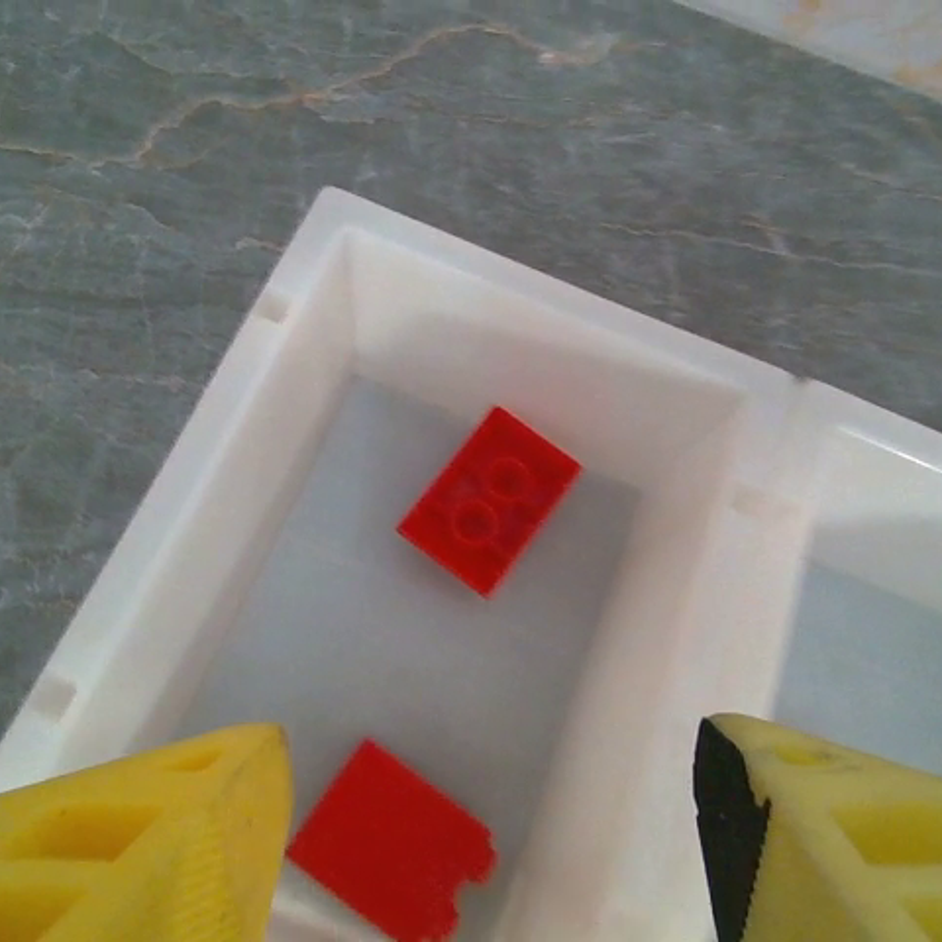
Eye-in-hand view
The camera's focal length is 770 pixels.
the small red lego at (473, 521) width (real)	3.1 cm
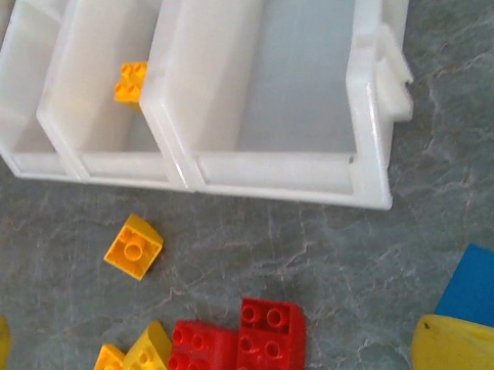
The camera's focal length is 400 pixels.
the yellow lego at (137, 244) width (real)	3.2 cm
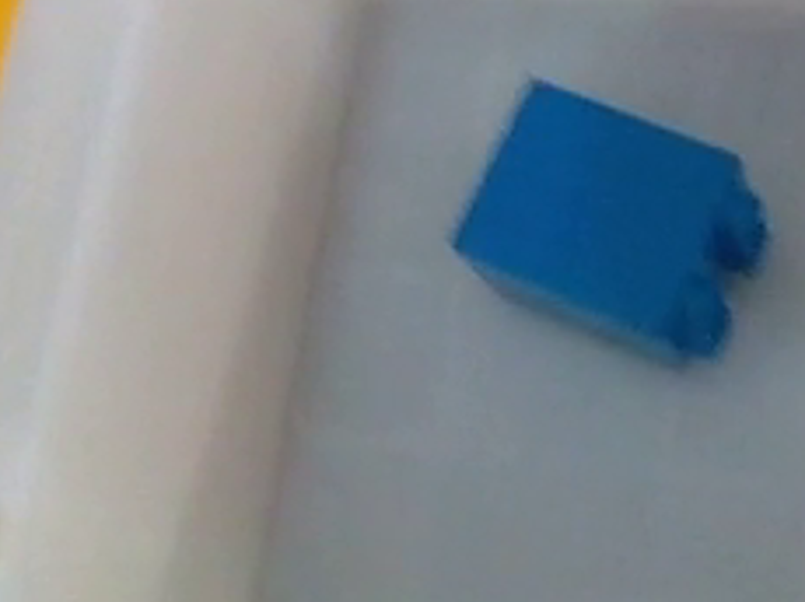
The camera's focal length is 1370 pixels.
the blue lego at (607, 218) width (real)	3.4 cm
